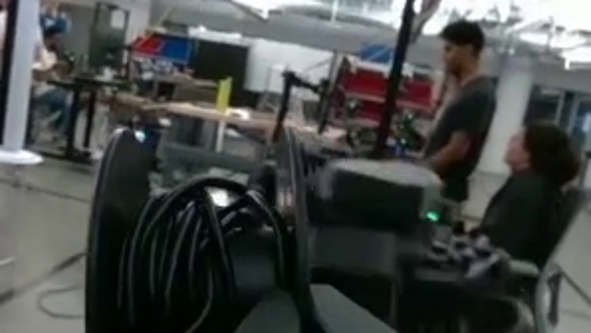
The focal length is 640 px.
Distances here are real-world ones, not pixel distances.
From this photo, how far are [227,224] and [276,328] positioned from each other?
3.7 centimetres

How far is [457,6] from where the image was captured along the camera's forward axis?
5853mm

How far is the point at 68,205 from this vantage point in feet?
16.25

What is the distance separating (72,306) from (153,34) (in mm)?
3311

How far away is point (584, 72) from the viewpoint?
586.2cm

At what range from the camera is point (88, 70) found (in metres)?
5.80

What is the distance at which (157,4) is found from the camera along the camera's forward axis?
5.92m

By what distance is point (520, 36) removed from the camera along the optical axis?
19.029 ft

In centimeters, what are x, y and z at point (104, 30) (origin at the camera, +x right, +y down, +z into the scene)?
(-175.3, -123.4, 579.0)

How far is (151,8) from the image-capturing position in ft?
19.47

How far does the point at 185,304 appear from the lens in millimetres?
115

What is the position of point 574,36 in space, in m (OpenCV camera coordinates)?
(2.340, -1.091, 5.722)

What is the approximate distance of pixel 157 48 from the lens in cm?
588.5

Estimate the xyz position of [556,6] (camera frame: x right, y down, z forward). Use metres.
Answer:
(2.159, -1.325, 5.647)
